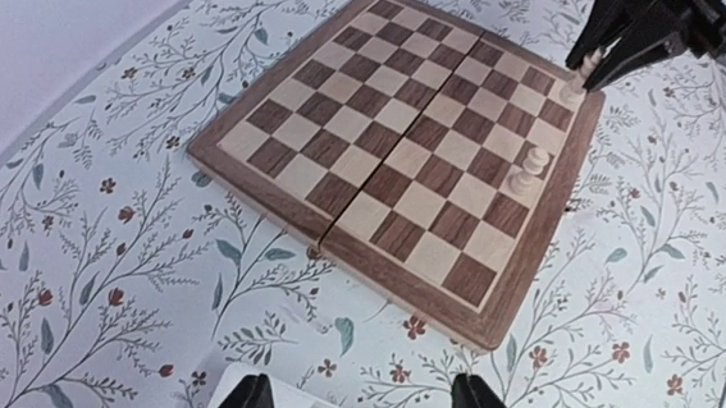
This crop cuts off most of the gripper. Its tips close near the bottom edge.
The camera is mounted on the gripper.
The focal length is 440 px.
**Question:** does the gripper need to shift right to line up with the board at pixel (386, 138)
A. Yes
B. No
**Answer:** A

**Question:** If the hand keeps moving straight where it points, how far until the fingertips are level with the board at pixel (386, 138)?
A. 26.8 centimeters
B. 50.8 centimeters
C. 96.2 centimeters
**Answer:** A

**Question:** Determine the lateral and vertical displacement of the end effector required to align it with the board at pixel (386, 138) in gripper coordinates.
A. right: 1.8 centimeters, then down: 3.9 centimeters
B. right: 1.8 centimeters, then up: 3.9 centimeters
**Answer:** A

